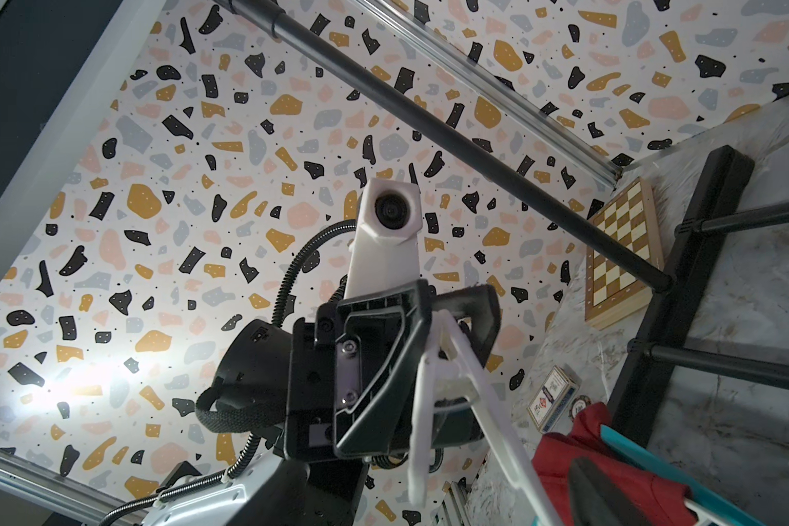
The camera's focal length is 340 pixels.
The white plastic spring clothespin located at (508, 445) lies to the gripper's right.
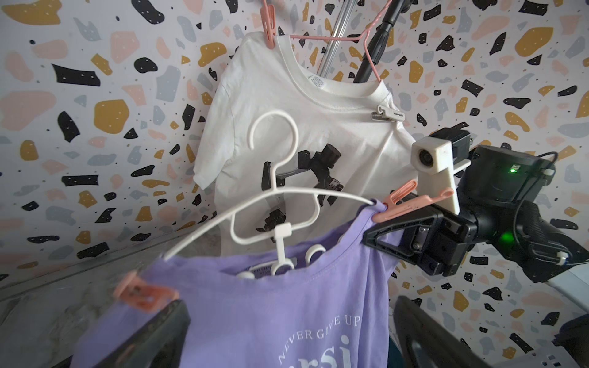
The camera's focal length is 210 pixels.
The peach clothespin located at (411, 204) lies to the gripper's right.
